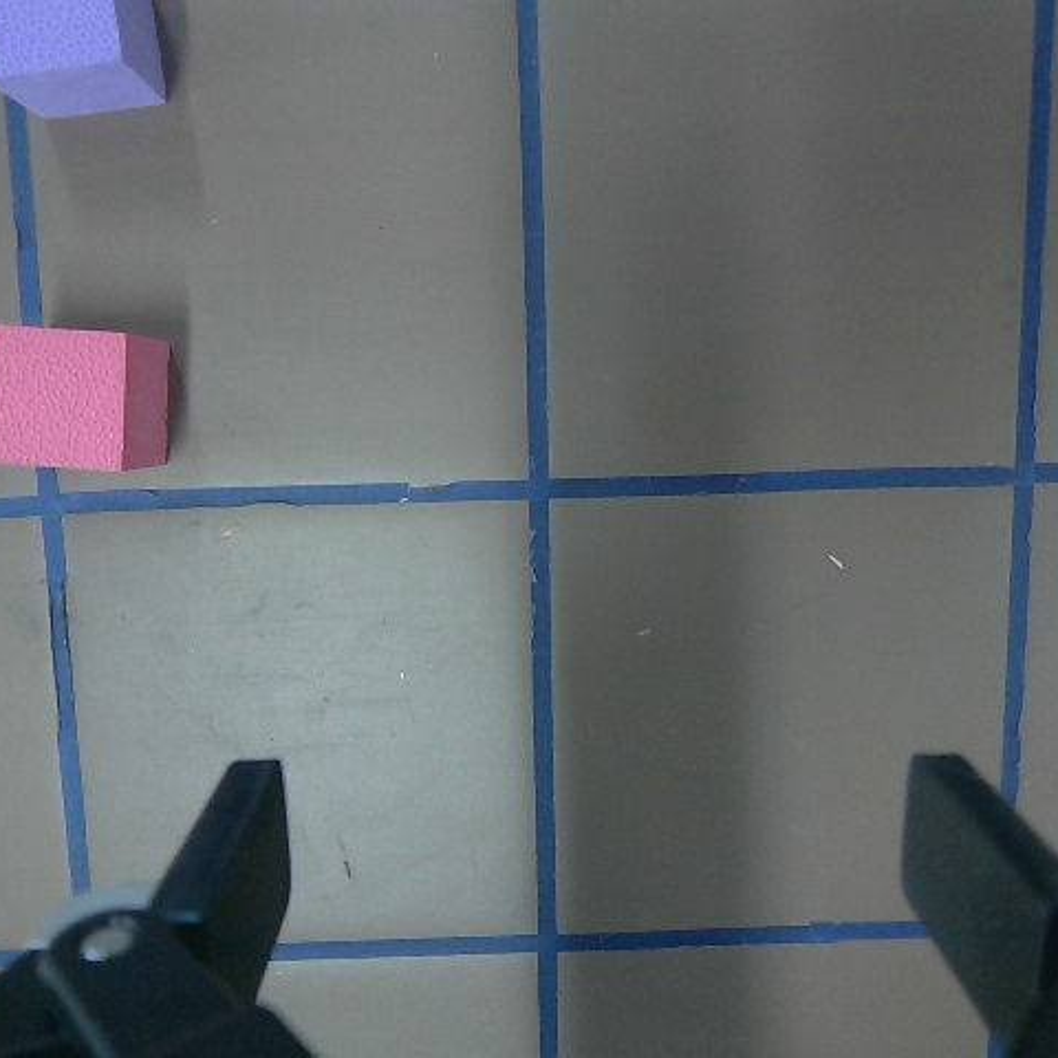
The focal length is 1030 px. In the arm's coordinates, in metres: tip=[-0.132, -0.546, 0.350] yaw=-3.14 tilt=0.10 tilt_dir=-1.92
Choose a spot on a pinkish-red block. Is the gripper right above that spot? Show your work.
Pinkish-red block: pixel (73, 397)
Spot straight below the gripper: (536, 524)
Offset right in the picture ≈ -0.199 m
Offset up in the picture ≈ 0.064 m
Picture right, in the arm's axes = (cos(yaw), sin(yaw)) = (cos(-3.14), sin(-3.14)) = (-1.000, -0.002)
Picture up, in the arm's axes = (-sin(yaw), cos(yaw)) = (0.002, -1.000)
Move = offset right × picture right + offset up × picture up = -0.199 × (-1.000, -0.002) + 0.064 × (0.002, -1.000) = (0.199, -0.064) m
Target = tip + move = (-0.132, -0.546) + (0.199, -0.064) = (0.067, -0.610) m
Distance to move = √(0.199² + (-0.064)²) = 0.209 m
Lined up (within 0.02 m)? 0.209 ≥ 0.02, so no
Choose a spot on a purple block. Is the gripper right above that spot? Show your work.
Purple block: pixel (69, 56)
Spot straight below the gripper: (536, 524)
Offset right in the picture ≈ -0.190 m
Offset up in the picture ≈ 0.202 m
Picture right, in the arm's axes = (cos(yaw), sin(yaw)) = (cos(-3.14), sin(-3.14)) = (-1.000, -0.002)
Picture up, in the arm's axes = (-sin(yaw), cos(yaw)) = (0.002, -1.000)
Move = offset right × picture right + offset up × picture up = -0.190 × (-1.000, -0.002) + 0.202 × (0.002, -1.000) = (0.190, -0.202) m
Target = tip + move = (-0.132, -0.546) + (0.190, -0.202) = (0.058, -0.748) m
Distance to move = √(0.190² + (-0.202)²) = 0.277 m
Lined up (within 0.02 m)? 0.277 ≥ 0.02, so no
